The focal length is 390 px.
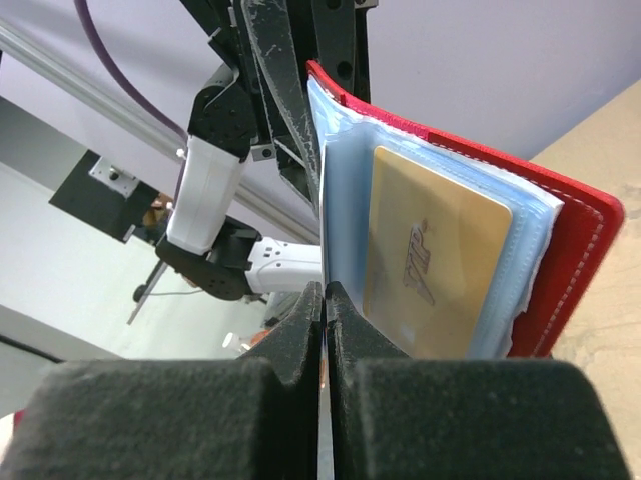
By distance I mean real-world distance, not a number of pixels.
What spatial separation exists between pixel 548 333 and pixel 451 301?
0.112 feet

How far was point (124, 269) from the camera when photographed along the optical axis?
9.051 feet

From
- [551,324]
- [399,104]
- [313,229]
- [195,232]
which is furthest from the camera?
[313,229]

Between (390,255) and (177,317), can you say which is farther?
(177,317)

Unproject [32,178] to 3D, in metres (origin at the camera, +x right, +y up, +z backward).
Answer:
(-2.132, 0.484, -2.809)

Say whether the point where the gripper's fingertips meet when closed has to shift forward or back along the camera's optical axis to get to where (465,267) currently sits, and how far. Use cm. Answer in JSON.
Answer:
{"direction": "back", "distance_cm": 2.3}

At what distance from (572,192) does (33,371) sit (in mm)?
3066

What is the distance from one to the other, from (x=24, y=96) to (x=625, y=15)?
3.933ft

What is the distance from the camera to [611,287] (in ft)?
1.360

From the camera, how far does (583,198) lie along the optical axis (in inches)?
3.57

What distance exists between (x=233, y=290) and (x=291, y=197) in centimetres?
32.5

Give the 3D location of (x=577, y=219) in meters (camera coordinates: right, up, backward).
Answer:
(0.060, 0.006, -0.094)

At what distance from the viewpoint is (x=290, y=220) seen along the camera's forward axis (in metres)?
0.810

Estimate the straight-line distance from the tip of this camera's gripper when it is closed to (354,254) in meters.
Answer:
0.031

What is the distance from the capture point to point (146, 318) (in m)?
2.669

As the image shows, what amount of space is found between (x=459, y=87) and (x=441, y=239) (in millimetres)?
565

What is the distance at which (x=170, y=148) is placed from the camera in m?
0.717

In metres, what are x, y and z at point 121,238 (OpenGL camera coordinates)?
(-0.605, 0.020, -1.151)

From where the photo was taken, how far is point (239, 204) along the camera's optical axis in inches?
30.92

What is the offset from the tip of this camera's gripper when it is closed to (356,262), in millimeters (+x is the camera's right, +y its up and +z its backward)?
(14, 8, -29)

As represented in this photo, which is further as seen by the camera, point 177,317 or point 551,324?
point 177,317

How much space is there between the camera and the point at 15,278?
92.44 inches

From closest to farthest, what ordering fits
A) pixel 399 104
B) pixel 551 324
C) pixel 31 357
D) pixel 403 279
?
pixel 551 324 < pixel 403 279 < pixel 399 104 < pixel 31 357

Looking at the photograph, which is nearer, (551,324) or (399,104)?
(551,324)

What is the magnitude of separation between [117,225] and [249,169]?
60.1cm

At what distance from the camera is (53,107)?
936mm

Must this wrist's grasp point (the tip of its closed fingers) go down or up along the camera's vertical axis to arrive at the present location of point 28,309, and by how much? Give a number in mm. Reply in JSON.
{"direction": "down", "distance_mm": 366}
